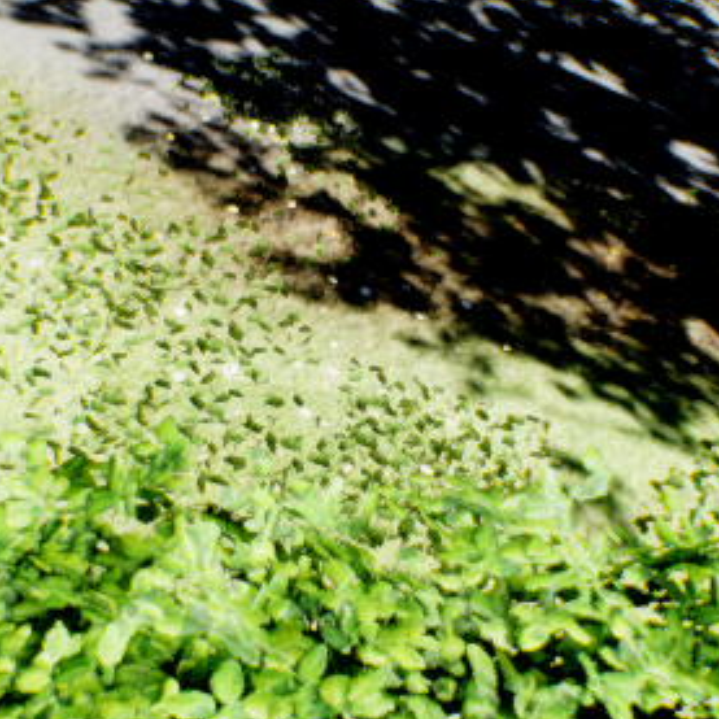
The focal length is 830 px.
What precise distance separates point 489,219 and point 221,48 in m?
3.21

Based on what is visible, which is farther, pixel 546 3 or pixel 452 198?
pixel 546 3

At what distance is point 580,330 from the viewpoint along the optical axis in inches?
253

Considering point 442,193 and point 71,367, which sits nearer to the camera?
point 71,367

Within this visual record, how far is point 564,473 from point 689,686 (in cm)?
375

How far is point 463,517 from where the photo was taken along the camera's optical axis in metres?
1.69

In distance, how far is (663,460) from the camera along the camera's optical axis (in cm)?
560

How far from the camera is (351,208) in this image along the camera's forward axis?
21.4 ft

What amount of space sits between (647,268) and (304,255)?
3219 mm

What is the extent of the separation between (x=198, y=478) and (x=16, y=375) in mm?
1186

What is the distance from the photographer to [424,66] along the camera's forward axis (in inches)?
367

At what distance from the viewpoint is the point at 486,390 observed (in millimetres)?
5585

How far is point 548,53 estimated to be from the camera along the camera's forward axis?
35.4ft

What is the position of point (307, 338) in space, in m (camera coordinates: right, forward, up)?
(-0.35, 5.32, 0.12)

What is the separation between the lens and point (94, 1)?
26.6 ft

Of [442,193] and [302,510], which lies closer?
[302,510]

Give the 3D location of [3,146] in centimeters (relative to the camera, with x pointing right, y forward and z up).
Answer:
(-257, 588, 152)

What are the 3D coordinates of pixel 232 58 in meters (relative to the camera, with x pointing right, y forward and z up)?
(-1.26, 8.08, 2.90)

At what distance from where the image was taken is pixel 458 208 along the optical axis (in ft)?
23.8

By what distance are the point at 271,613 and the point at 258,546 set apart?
122 mm

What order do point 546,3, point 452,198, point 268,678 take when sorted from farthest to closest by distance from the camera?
point 546,3 > point 452,198 > point 268,678

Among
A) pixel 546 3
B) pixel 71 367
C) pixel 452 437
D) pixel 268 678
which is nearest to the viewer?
pixel 268 678

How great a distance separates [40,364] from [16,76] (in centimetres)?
331
